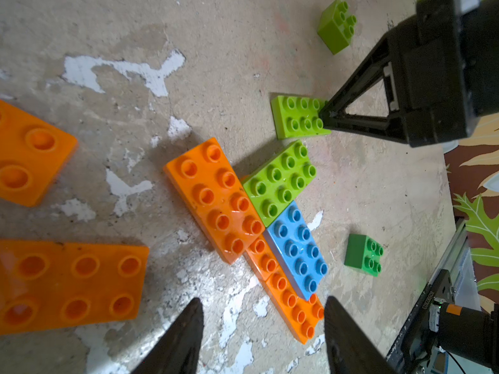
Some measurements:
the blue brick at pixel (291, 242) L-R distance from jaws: 1.8 centimeters to the right.
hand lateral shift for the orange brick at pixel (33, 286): 9.0 centimeters to the left.
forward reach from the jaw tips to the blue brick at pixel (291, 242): 5.8 centimeters.
